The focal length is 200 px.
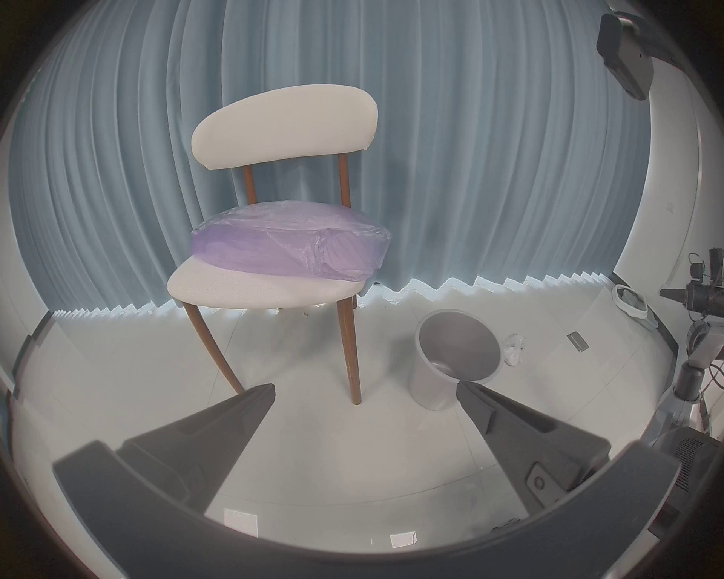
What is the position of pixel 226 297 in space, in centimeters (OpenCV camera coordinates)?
(-22.4, 1.2, 28.3)

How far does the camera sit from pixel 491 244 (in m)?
0.855

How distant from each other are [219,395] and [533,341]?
51.76 inches

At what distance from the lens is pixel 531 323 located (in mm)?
787

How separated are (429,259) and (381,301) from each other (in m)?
0.308

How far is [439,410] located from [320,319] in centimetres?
60.7

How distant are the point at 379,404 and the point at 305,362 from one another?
0.312 metres

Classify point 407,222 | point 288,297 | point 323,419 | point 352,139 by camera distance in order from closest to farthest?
point 288,297, point 352,139, point 323,419, point 407,222

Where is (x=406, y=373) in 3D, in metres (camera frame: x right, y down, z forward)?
(0.155, 0.293, 0.651)

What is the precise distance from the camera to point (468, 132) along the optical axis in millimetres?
539

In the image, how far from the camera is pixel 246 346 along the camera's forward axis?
0.760m

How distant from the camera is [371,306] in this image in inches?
36.07

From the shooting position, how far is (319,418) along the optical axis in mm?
566

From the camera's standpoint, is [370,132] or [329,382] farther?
[329,382]

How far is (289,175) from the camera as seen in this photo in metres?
0.599

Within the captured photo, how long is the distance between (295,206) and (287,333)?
22.88 inches

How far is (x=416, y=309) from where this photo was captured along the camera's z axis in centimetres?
88.4

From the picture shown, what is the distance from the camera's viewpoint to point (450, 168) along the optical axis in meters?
0.652

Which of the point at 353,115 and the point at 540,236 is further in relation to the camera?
the point at 540,236

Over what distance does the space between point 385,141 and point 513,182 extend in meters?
0.582

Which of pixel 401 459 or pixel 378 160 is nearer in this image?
pixel 401 459

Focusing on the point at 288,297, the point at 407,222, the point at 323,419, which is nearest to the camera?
the point at 288,297

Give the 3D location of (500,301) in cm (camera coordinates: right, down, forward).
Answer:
(75.7, 6.0, 93.2)
